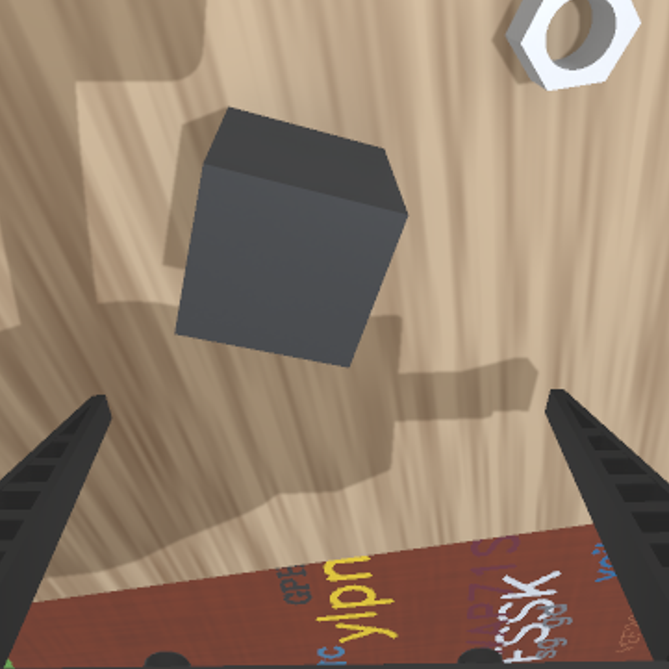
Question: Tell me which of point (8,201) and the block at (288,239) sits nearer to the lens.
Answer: The block at (288,239).

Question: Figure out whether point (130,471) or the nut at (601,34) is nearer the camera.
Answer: The nut at (601,34).

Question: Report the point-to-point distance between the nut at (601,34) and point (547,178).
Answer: 2.7 cm.

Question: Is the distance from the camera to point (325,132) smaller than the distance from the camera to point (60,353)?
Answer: Yep.

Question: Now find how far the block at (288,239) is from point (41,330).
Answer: 7.3 cm.

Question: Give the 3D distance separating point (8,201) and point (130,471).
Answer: 7.8 cm.

